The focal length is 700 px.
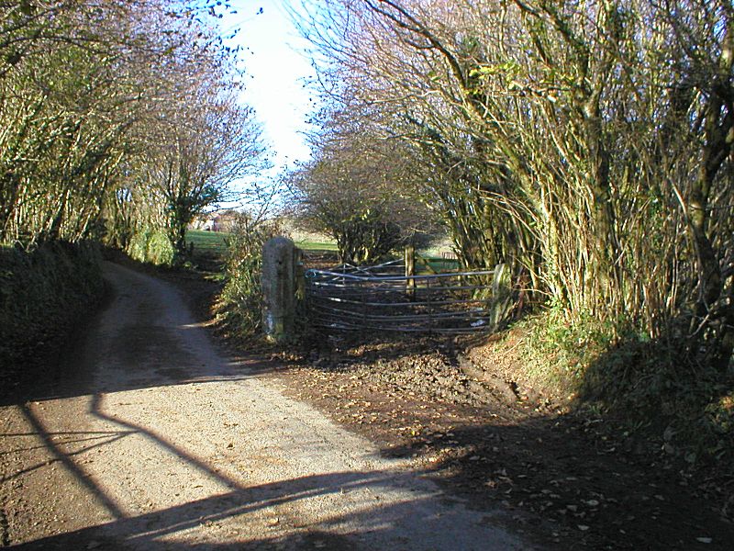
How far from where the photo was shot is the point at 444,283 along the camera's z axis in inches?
689

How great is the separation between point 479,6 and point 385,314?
7.64 m

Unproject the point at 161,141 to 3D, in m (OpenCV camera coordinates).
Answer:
(-5.99, -3.90, 20.56)

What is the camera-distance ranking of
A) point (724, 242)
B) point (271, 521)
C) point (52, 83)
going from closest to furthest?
point (271, 521) → point (724, 242) → point (52, 83)

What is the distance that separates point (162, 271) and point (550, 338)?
2505cm

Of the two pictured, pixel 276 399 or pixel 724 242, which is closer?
pixel 724 242

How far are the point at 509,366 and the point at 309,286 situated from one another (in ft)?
19.6

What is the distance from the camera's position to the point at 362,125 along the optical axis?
1441 cm

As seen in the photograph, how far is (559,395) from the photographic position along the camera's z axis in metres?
8.46

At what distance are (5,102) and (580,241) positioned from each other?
39.0 feet

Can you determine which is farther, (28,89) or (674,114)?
(28,89)

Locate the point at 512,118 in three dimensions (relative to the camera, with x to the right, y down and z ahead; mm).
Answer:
(1960, -2121, 9492)

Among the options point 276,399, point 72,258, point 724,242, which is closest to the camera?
point 724,242

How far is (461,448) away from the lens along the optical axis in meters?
6.61

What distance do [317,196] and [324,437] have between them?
69.5ft

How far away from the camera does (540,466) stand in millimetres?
6195

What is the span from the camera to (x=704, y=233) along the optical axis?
6.93m

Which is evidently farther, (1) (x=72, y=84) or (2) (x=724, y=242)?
(1) (x=72, y=84)

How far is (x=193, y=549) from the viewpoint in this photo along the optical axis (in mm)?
4484

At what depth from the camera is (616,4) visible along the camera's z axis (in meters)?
7.45

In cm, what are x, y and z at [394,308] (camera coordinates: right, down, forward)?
(64, 77, 1666)

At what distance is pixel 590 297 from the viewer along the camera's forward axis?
888cm

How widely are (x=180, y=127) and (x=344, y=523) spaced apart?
55.4 feet
